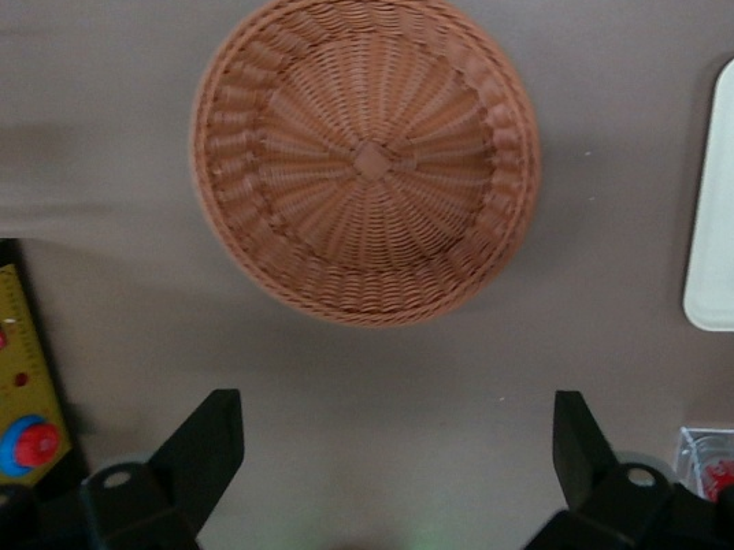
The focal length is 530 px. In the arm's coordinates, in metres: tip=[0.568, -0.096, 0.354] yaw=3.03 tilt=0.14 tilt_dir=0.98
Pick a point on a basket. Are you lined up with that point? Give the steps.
Basket: pixel (366, 138)
Spot straight below the gripper: (449, 181)
Error right in the picture ≈ -0.074 m
Error up in the picture ≈ 0.039 m
Picture right, in the arm's axes = (cos(yaw), sin(yaw)) = (cos(3.03), sin(3.03)) = (-0.994, 0.111)
Picture up, in the arm's axes = (-sin(yaw), cos(yaw)) = (-0.111, -0.994)
Move = error right × picture right + error up × picture up = -0.074 × (-0.994, 0.111) + 0.039 × (-0.111, -0.994) = (0.069, -0.047) m
Goal = tip + move = (0.568, -0.096) + (0.069, -0.047) = (0.637, -0.143) m
Length of the move = √(0.069² + (-0.047)²) = 0.083 m
Lined up (within 0.02 m)? 0.083 ≥ 0.02, so no
